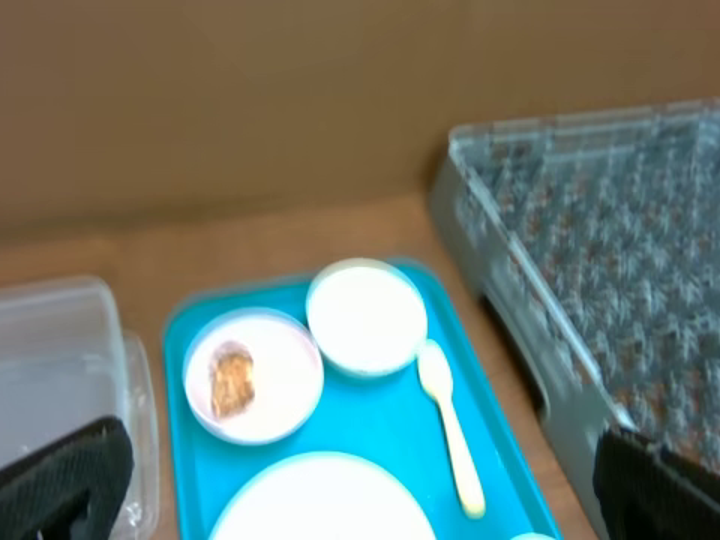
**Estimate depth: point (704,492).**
By my estimate, point (704,492) is 6.7 centimeters from the camera.

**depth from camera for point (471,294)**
In camera coordinates, point (471,294) has a depth of 57.4 centimeters.

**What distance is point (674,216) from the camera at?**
The estimated depth of point (674,216) from the camera is 66.0 centimeters.

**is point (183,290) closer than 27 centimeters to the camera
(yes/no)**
No.

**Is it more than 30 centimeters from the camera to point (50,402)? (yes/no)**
Yes.

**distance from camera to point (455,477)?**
The distance between the lens and point (455,477) is 43.9 centimeters.

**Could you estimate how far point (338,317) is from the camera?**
From the lens, point (338,317) is about 51.4 centimeters away.

